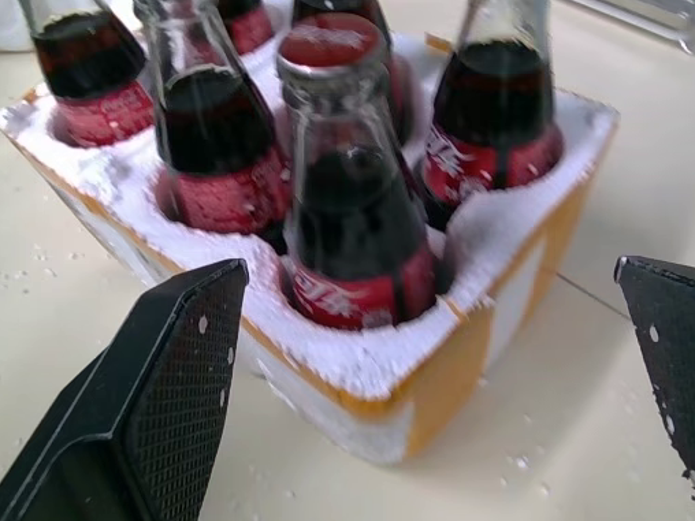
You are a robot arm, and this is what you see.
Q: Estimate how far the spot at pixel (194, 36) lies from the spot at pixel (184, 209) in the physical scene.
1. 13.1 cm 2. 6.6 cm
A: 2
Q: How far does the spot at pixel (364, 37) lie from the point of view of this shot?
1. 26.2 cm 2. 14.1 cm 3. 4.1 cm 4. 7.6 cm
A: 2
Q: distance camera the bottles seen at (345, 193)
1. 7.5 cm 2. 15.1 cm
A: 2
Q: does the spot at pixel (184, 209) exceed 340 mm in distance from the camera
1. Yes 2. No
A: 2
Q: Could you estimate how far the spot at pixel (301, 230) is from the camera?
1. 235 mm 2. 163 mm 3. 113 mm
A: 2
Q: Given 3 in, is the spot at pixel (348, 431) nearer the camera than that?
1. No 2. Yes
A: 1
